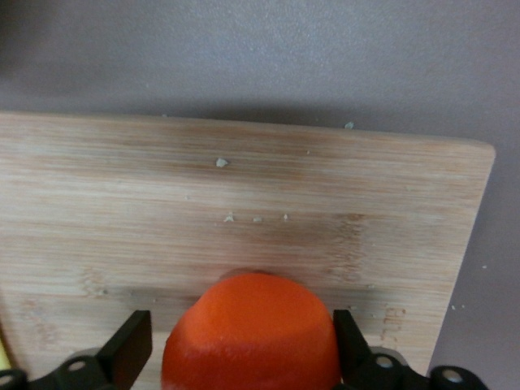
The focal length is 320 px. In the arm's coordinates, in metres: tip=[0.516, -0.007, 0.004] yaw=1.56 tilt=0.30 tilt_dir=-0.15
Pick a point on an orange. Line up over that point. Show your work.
Orange: at (258, 332)
Where the gripper would land: (242, 317)
Gap right in the picture ≈ 0.012 m
Gap up in the picture ≈ 0.031 m, after correcting for the viewing angle (in raw pixels, the point is below the landing spot)
Picture right, in the arm's axes = (cos(yaw), sin(yaw)) = (cos(1.56), sin(1.56)) = (0.011, 1.000)
Picture up, in the arm's axes = (-sin(yaw), cos(yaw)) = (-1.000, 0.011)
Move = gap right · picture right + gap up · picture up = 0.012 · (0.011, 1.000) + 0.031 · (-1.000, 0.011) = (-0.031, 0.012) m
New position = tip + move = (0.516, -0.007) + (-0.031, 0.012) = (0.485, 0.005) m
Length of the move = √((-0.031)² + 0.012²) = 0.033 m
Already lined up (within 0.02 m)? 0.033 ≥ 0.02, so no
